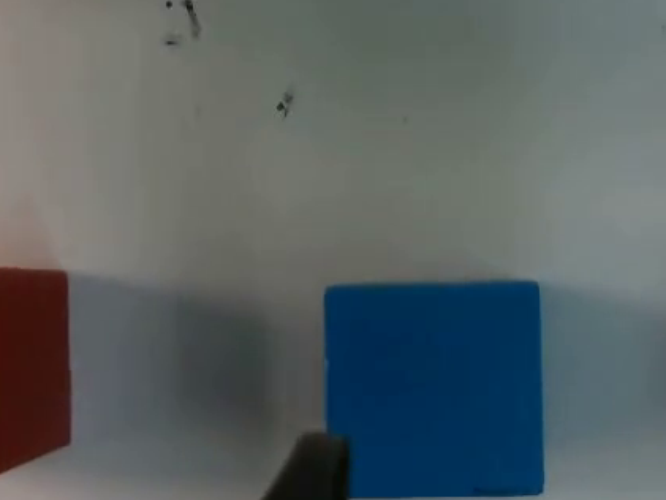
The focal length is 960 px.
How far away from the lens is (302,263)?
0.900 feet

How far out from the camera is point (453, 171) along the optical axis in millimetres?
271

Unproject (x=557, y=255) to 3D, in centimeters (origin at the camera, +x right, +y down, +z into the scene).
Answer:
(6.3, 0.2, 26.7)

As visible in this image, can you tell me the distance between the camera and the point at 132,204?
0.28 m

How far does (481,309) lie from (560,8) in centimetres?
10.1

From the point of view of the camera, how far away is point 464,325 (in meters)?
0.22

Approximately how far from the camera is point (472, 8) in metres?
0.27

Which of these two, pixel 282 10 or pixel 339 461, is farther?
pixel 282 10

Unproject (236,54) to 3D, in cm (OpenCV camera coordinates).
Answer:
(-2.8, -5.6, 27.9)

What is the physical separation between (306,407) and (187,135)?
85mm

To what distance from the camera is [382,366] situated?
0.22m

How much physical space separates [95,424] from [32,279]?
0.159ft

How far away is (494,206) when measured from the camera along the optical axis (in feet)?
0.88

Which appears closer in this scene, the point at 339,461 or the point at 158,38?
the point at 339,461

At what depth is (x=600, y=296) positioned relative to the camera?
0.870 feet

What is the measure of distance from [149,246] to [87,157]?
0.03m
